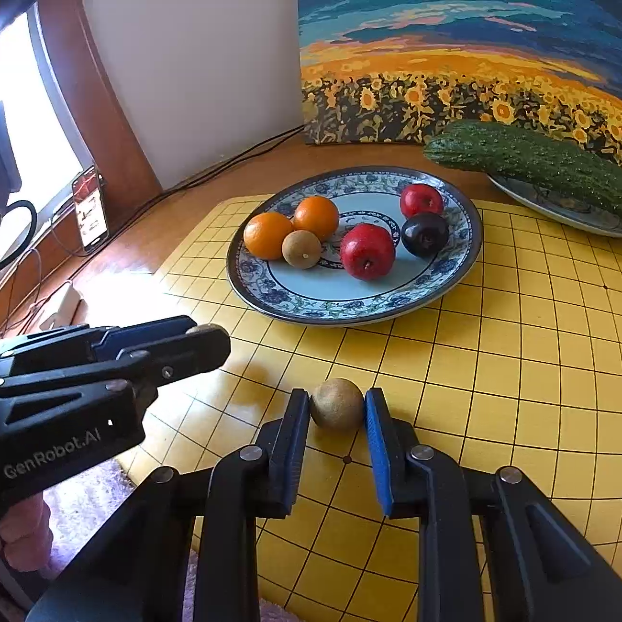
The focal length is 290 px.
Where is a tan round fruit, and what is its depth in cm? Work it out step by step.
Location: (302, 247)
Edges: (282, 249), (321, 249)
Apparent size = 321 - 282 = 39 px
Physical size ~ 2.4 cm
Depth = focal length * physical size / apparent size = 290 * 2.4 / 39 = 17.8 cm
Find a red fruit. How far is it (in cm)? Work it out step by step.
Location: (368, 253)
Edges: (358, 225), (376, 278)
Apparent size = sqrt((376 - 358)**2 + (278 - 225)**2) = 56 px
Physical size ~ 3.1 cm
Depth = focal length * physical size / apparent size = 290 * 3.1 / 56 = 16.1 cm
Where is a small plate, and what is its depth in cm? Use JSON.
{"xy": [572, 212], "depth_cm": 17.6}
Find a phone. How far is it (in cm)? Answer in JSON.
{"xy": [97, 223], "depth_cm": 37.0}
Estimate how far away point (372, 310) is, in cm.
14.9
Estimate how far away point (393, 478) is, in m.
0.069
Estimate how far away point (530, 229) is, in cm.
17.9
